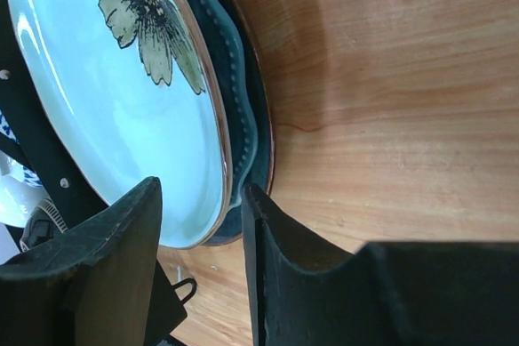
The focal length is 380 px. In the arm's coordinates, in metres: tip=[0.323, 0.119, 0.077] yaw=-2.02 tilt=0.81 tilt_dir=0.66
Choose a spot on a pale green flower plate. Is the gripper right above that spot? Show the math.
Pale green flower plate: at (107, 35)
Where the gripper would land: (223, 171)
Offset right in the picture ≈ -0.095 m
Offset up in the picture ≈ 0.036 m
Picture right, in the arm's axes = (cos(yaw), sin(yaw)) = (cos(-2.02), sin(-2.02)) = (-0.434, -0.901)
Picture up, in the arm's axes = (-sin(yaw), cos(yaw)) = (0.901, -0.434)
Move = offset right × picture right + offset up × picture up = -0.095 × (-0.434, -0.901) + 0.036 × (0.901, -0.434) = (0.074, 0.070) m
Target = tip + move = (0.323, 0.119) + (0.074, 0.070) = (0.397, 0.189) m
Length of the move = √(0.074² + 0.070²) = 0.102 m
Lined up (within 0.02 m)? 0.102 ≥ 0.02, so no
